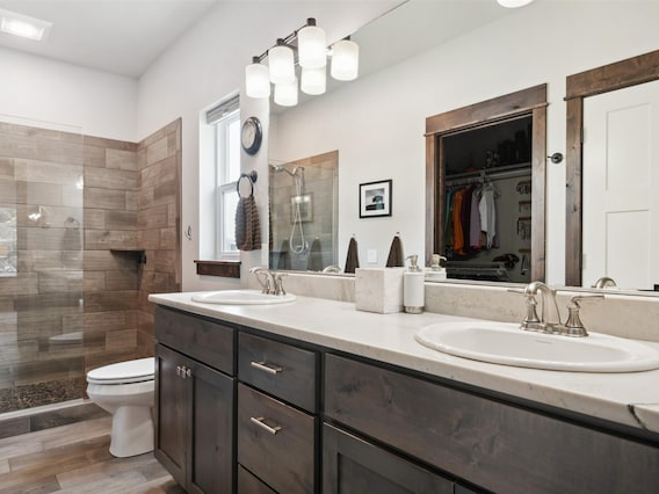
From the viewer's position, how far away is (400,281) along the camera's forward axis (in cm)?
148

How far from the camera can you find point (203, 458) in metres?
1.61

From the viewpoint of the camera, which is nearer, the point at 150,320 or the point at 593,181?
the point at 593,181

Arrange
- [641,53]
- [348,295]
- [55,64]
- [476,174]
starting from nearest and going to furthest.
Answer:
[641,53], [476,174], [348,295], [55,64]

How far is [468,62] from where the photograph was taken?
142 centimetres

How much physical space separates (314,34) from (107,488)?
7.47ft

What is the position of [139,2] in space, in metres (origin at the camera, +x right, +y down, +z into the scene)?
(-1.17, -1.51, 2.65)

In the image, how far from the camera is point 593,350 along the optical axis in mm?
938

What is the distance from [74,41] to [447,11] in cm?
286

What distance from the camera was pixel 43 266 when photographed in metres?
3.13

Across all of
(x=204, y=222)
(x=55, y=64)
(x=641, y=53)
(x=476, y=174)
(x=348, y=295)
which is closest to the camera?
(x=641, y=53)

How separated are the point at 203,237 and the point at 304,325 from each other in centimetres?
185

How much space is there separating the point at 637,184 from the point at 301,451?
110 centimetres

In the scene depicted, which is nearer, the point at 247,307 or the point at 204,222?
the point at 247,307

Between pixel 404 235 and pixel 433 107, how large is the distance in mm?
473

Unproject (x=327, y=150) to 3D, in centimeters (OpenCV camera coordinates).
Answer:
(-1, -45, 197)

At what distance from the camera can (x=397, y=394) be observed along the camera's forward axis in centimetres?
89

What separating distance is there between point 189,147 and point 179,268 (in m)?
0.86

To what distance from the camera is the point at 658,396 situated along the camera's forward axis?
2.02ft

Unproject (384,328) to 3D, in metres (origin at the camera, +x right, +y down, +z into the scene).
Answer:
(0.15, 0.22, 1.17)

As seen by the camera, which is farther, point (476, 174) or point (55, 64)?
point (55, 64)

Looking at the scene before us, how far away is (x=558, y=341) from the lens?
3.29 feet

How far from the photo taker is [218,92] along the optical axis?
2.68 meters
